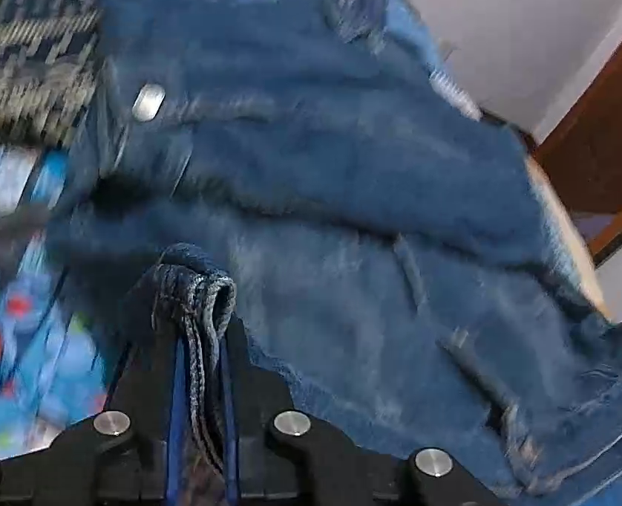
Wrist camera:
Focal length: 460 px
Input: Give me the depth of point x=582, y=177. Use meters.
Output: Maybe 1.941 meters.
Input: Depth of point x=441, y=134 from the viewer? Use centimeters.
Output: Its depth is about 42.2 centimeters.
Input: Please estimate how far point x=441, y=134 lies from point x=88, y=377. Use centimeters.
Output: Approximately 36.8 centimeters.
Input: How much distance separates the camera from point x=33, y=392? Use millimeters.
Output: Looks like 197 millimeters.
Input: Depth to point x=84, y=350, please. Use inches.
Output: Maybe 8.8 inches.
